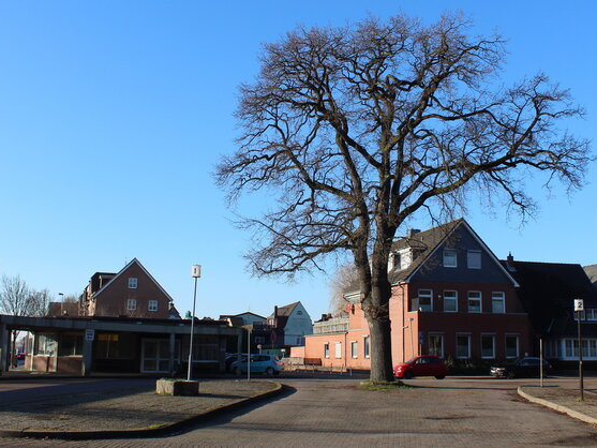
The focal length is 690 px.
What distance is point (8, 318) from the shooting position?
39324mm

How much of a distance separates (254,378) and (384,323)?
11.2m

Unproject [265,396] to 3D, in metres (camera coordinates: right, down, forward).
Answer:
(-1.10, 5.71, 22.96)

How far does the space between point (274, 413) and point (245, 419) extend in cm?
171

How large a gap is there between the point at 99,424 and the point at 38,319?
27735 mm

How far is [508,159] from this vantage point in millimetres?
28758

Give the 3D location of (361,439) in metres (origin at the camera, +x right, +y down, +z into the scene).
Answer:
(1.22, 4.15, 13.27)

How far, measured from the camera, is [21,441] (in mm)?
12469

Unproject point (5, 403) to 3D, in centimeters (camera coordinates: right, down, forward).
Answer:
(-829, 508, 1965)

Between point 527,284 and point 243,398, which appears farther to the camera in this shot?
point 527,284

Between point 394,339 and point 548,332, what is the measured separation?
12363mm

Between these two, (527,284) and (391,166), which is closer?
(391,166)

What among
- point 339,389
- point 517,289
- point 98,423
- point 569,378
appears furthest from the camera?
point 517,289

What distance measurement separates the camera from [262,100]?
96.9 ft

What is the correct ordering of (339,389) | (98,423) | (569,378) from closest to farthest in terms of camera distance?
(98,423), (339,389), (569,378)

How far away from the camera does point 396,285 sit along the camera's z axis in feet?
169

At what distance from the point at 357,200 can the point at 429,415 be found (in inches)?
473

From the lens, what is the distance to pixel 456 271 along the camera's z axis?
51.7 metres

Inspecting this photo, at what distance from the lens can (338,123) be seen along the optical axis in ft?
97.8

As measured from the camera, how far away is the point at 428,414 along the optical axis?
60.7ft

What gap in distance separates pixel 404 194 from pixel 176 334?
20834 mm

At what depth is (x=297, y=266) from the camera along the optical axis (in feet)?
94.3
